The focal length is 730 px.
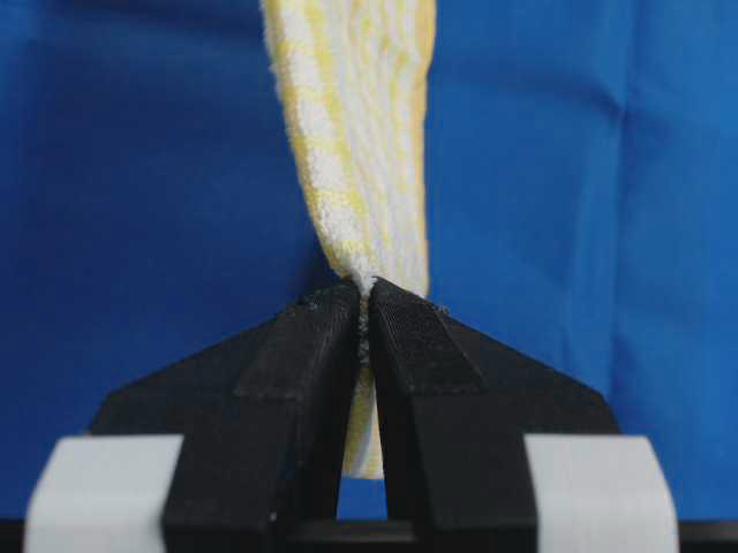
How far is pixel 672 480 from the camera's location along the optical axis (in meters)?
0.28

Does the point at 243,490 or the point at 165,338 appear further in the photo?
the point at 165,338

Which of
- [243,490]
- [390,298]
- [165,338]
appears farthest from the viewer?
[165,338]

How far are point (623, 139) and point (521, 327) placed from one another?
3.75 inches

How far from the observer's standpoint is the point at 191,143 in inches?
11.41

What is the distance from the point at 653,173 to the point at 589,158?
0.03m

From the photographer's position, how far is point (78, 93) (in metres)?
0.29

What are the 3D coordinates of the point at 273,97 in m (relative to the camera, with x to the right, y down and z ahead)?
(-0.033, -0.070, 0.296)

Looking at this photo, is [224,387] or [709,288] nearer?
[224,387]

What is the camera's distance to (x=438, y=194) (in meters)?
0.29

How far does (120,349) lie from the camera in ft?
0.89

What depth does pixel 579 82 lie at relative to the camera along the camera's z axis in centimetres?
31.0

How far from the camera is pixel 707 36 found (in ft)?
1.07

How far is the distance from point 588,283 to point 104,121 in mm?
204

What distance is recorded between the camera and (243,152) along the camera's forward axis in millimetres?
292

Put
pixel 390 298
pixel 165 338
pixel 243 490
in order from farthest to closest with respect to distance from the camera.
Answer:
pixel 165 338, pixel 390 298, pixel 243 490

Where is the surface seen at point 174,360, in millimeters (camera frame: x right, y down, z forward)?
(-67, 33, 272)

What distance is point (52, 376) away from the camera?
0.870ft

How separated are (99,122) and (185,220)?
0.05 meters

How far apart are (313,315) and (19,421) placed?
186 mm

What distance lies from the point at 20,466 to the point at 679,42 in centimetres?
32.1

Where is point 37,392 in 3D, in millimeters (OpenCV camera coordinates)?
(-114, 44, 263)

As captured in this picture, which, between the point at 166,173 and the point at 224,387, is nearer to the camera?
the point at 224,387
